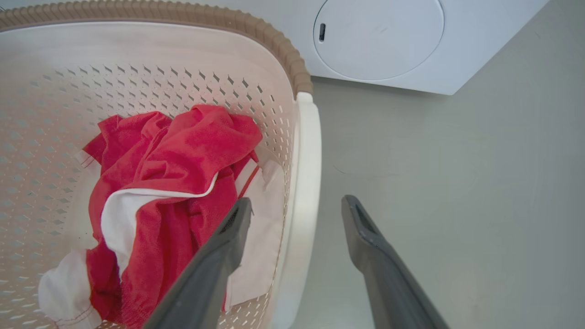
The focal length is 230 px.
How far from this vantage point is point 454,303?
22.5 cm

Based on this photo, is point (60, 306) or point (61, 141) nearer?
point (60, 306)

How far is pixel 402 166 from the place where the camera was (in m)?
0.261

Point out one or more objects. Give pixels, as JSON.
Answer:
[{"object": "white washing machine", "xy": [379, 41]}]

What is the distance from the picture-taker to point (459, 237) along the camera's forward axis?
23.9 cm

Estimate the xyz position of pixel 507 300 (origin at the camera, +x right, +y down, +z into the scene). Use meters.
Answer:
(0.216, 0.137, 0.221)

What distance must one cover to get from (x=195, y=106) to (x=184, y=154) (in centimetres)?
6.1

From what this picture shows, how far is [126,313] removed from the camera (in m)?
0.157

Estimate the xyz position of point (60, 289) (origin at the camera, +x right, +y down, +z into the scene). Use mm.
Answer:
(-154, 81, 140)

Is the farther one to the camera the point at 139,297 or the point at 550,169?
the point at 550,169

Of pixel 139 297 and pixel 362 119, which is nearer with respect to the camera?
pixel 139 297

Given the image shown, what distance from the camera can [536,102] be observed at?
270mm

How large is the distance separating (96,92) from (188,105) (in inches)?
3.54

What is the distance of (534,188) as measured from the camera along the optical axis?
0.245m

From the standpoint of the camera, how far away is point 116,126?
229 mm

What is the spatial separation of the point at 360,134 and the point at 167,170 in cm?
20.7

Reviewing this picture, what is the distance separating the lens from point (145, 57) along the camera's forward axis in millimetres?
170

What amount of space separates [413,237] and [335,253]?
8.6 centimetres
